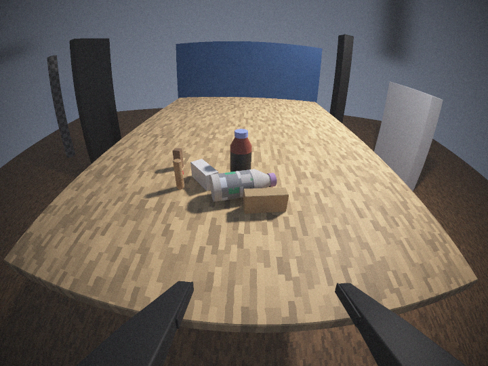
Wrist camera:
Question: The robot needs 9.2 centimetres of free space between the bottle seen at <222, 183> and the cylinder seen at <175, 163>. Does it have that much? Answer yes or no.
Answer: no

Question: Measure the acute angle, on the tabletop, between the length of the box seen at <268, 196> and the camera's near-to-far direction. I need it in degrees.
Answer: approximately 83°

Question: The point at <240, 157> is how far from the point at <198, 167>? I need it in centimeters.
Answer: approximately 9.9 centimetres

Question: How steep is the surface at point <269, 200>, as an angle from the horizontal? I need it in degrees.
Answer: approximately 90°

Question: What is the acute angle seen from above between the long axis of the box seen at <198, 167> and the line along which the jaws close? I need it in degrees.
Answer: approximately 52°

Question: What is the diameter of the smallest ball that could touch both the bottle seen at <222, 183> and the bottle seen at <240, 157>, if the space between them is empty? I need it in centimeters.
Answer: approximately 2.6 centimetres

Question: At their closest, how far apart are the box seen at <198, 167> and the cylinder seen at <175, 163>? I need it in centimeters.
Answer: approximately 3.4 centimetres

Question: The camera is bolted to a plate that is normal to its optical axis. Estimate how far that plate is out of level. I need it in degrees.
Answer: approximately 58°

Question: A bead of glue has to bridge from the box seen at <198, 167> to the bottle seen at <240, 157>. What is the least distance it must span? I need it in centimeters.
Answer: approximately 4.5 centimetres

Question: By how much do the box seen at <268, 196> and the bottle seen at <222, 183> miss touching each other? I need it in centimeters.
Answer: approximately 0.9 centimetres

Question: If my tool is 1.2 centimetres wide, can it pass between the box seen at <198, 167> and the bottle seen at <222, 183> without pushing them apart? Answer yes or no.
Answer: no

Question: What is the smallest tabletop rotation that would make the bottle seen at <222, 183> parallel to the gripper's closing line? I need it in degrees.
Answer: approximately 19°

